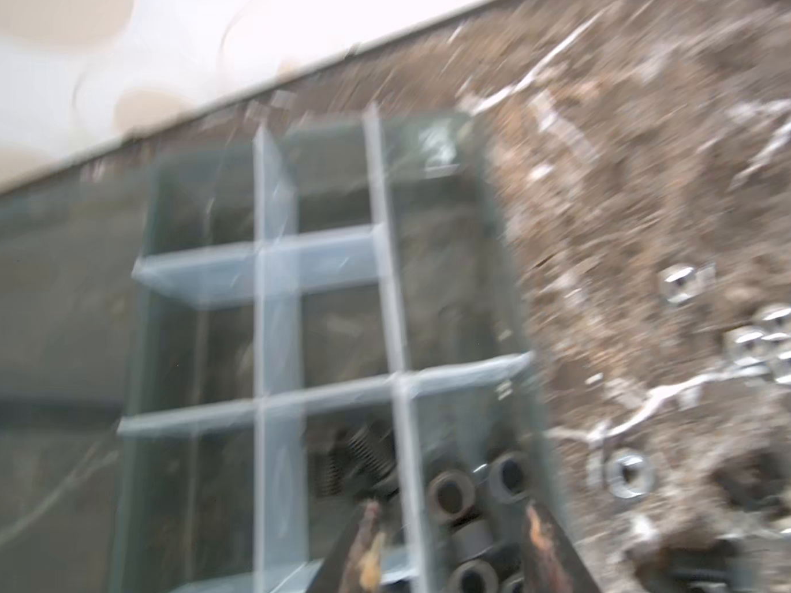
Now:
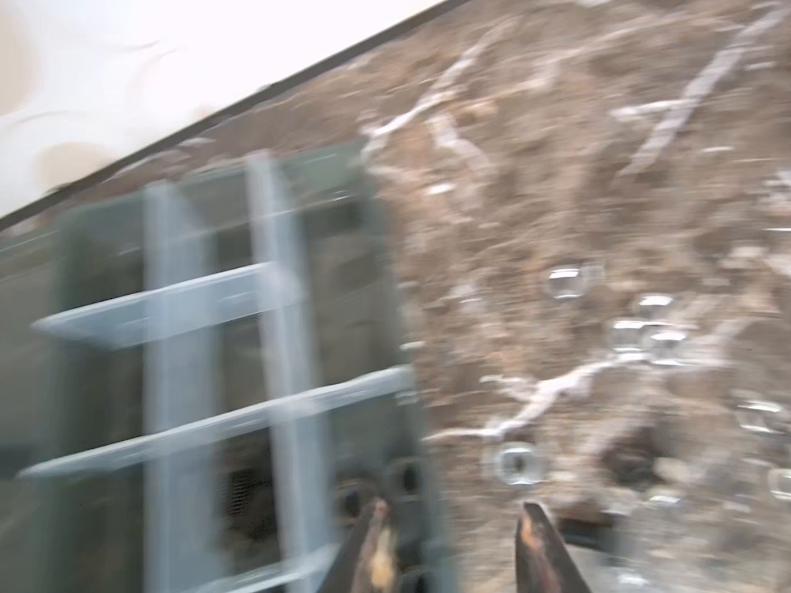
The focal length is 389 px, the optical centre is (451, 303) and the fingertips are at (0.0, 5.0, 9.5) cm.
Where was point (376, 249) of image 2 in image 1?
[487, 228]
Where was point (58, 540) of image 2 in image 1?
[139, 504]
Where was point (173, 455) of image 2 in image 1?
[269, 425]
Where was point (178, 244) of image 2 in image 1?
[273, 200]
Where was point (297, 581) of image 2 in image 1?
[415, 578]
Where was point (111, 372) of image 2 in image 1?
[190, 331]
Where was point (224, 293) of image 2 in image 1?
[323, 258]
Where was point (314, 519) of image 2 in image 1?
[421, 511]
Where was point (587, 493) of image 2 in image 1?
[701, 514]
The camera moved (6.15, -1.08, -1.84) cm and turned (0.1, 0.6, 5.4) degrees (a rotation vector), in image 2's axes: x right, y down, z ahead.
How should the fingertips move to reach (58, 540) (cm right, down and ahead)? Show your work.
In image 1: (139, 504)
Lens distortion: small
Without the rotation = (139, 504) rotated by (-0.1, -0.6, -5.4) degrees = (153, 535)
Disparity in x = 153 − 58 = 95 px
Pixels from centre = 153 − 451 = -298 px
Depth = (focal length × move right − pixels from centre × move ahead) / disparity = (389 × 6.15 − (-298) × (-1.84)) / 95 = (2392.35 − 548.32) / 95 = 1844.03 / 95 = 19.4 cm
Right of the camera ≈ -19.7 cm
Down from the camera ≈ 11.1 cm
From the fingertips = (right, down, depth) − fingertips = (-19.7, 11.1, 19.4) − (0.0, 5.0, 9.5) = (-19.7, 6.1, 9.9) cm
Would the fingertips close on that exact spot? no
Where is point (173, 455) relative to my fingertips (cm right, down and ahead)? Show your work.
In image 1: (269, 425)
Lens distortion: small
Without the rotation = (269, 425) rotated by (-0.1, -0.6, -5.4) degrees = (276, 443)
Disparity in x = 276 − 173 = 103 px
Pixels from centre = 276 − 451 = -175 px
Depth = (focal length × move right − pixels from centre × move ahead) / disparity = (389 × 6.15 − (-175) × (-1.84)) / 103 = (2392.35 − 322) / 103 = 2070.35 / 103 = 20.1 cm
Right of the camera ≈ -14.4 cm
Down from the camera ≈ 7.4 cm
From the fingertips = (right, down, depth) − fingertips = (-14.4, 7.4, 20.1) − (0.0, 5.0, 9.5) = (-14.4, 2.4, 10.6) cm
Would the fingertips close on that exact spot? no
